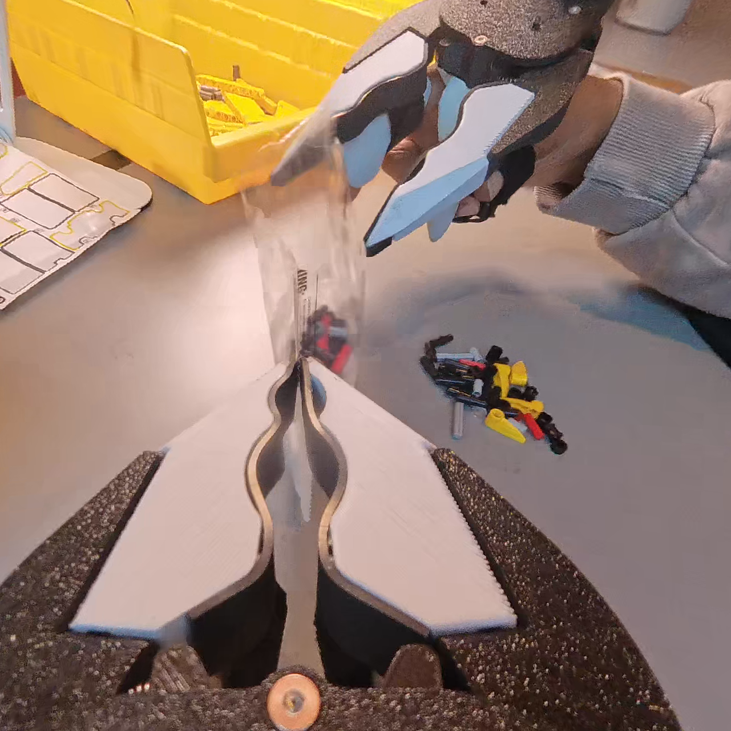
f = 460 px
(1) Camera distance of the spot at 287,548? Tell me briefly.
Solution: About 18.5 cm.
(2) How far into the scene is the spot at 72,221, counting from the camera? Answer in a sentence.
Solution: It's roughly 30.5 cm from the lens.
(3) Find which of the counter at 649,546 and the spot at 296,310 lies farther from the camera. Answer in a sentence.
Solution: The counter at 649,546 is more distant.
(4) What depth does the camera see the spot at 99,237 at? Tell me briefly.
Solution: Depth: 30.2 cm.
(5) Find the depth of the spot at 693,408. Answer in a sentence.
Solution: It's roughly 30.1 cm from the lens.
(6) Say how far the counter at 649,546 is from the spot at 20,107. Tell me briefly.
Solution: 60.4 cm or so.
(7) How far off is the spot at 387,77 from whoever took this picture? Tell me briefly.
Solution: Around 24.2 cm.
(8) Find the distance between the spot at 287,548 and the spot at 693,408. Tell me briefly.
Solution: About 25.9 cm.
